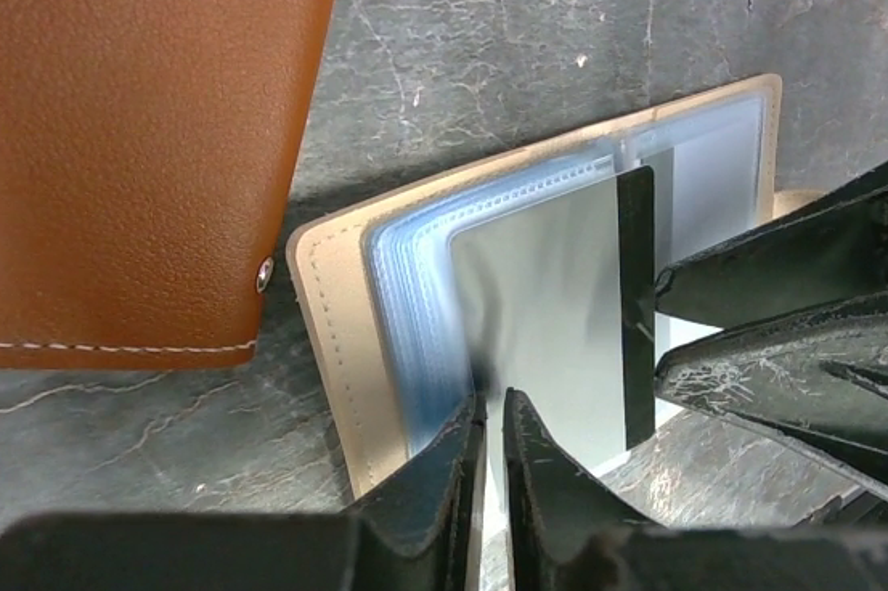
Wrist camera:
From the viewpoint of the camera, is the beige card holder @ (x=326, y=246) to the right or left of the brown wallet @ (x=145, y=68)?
right
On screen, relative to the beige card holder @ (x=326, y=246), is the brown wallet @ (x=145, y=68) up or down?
up
